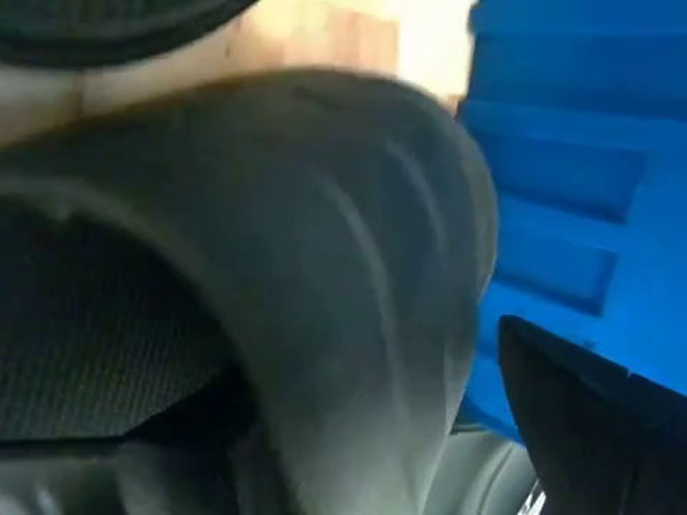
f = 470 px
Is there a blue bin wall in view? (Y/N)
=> Y.
